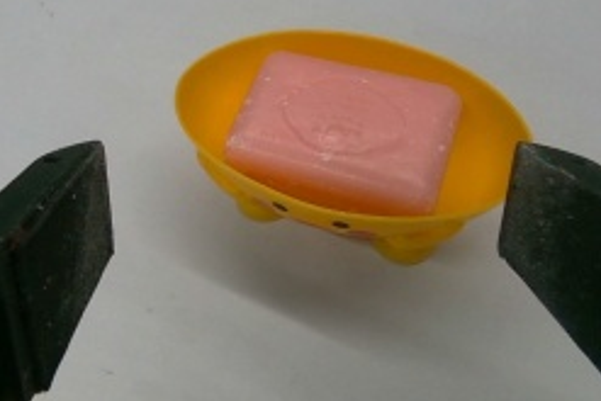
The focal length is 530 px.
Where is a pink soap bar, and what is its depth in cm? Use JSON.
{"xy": [344, 130], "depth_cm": 18.4}
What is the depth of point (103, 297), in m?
0.22
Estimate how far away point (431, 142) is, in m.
0.18
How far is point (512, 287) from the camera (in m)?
0.20
